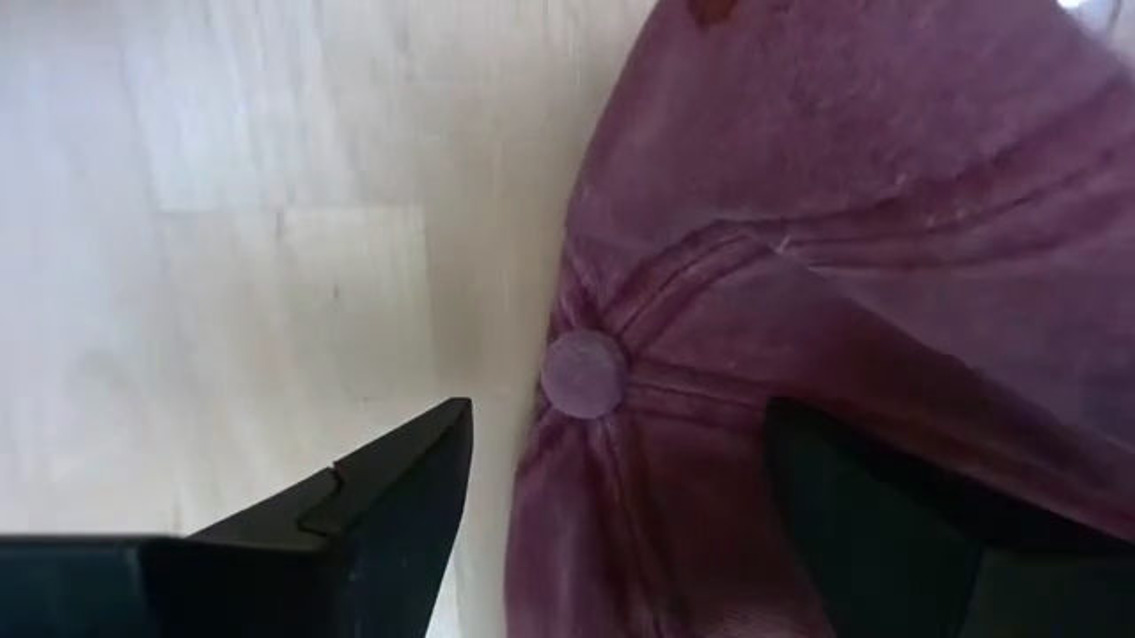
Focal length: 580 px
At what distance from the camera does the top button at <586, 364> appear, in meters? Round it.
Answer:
Around 0.11 m.
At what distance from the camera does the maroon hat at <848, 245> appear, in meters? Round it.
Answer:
Around 0.10 m.
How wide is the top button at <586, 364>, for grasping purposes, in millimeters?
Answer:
Best guess: 16 mm.
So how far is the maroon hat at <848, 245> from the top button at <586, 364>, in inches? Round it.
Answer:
Roughly 2 in in a straight line.
